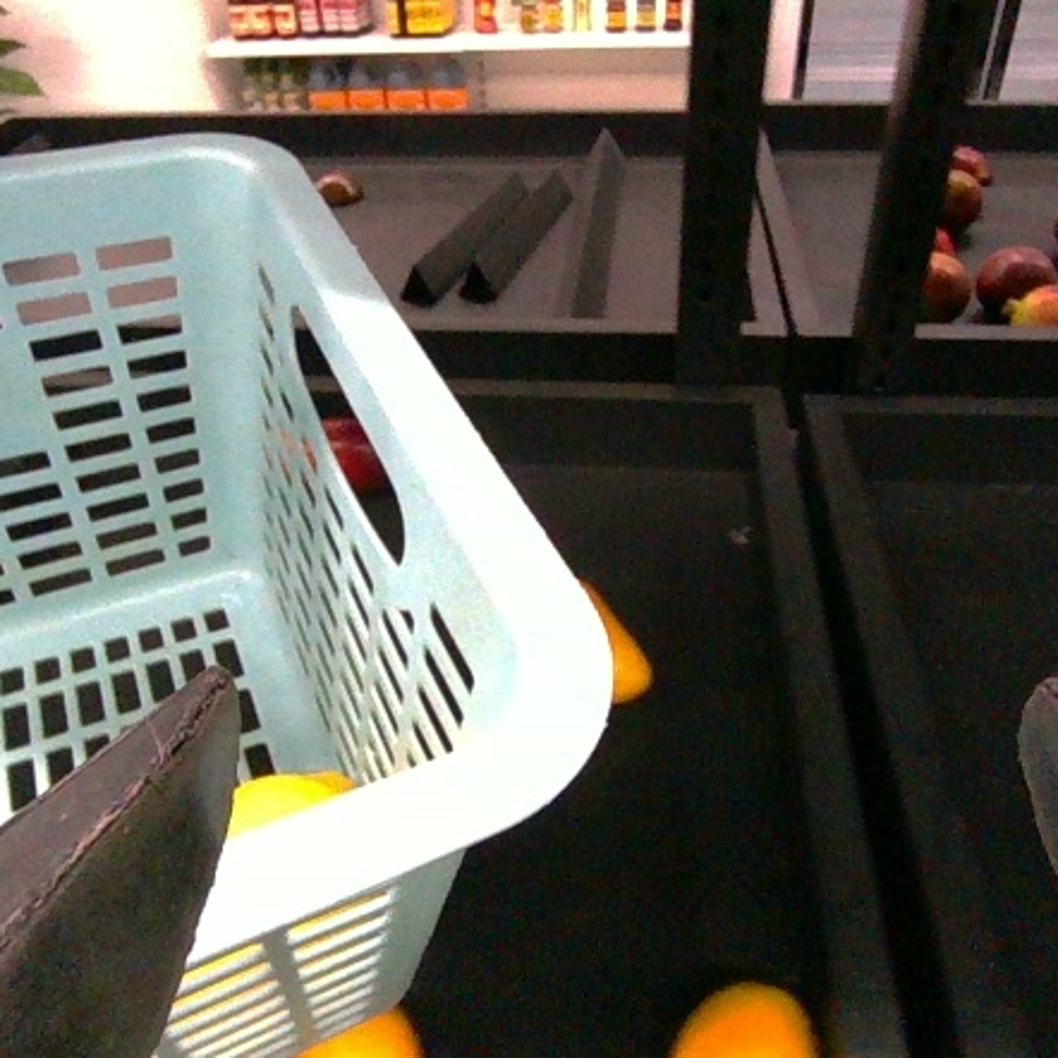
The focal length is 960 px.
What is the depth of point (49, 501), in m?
0.377
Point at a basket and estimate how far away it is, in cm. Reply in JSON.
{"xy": [68, 496], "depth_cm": 37.8}
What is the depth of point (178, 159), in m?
0.330
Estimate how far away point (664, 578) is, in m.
0.682
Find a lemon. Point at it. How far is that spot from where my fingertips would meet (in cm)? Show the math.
Where the fingertips would meet: at (626, 709), depth ~ 10.0 cm
Lemon: at (750, 1020), depth ~ 39.7 cm
Ahead = object depth - fingertip depth = 39.7 - 10.0 = 29.7 cm
Right of the fingertips ~ 7.6 cm
Down from the fingertips ~ 19.8 cm
Straight-line distance = sqrt(ahead**2 + right**2 + down**2) = sqrt(29.7**2 + 7.6**2 + 19.8**2) = 36.5 cm
